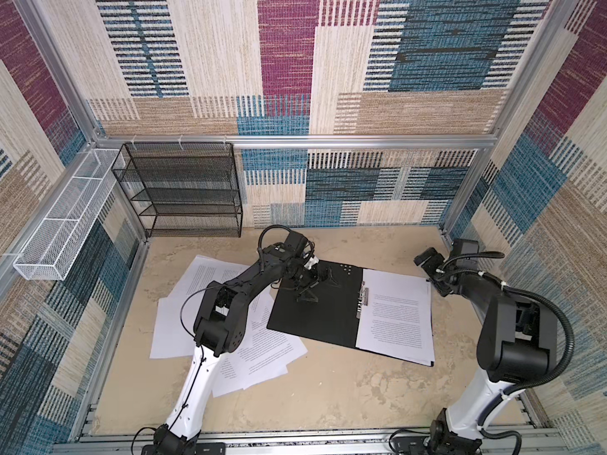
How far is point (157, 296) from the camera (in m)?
1.044
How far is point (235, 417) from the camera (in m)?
0.812
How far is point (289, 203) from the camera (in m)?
1.194
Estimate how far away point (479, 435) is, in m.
0.615
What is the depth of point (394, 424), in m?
0.801
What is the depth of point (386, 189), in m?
1.152
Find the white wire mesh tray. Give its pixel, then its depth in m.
(99, 172), 0.916 m
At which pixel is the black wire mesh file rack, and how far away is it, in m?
(176, 188), 1.121 m
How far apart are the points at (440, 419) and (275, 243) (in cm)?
56.8
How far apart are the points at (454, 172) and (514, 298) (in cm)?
68.3
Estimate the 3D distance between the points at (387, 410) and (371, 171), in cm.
74.6
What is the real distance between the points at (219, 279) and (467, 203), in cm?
92.5
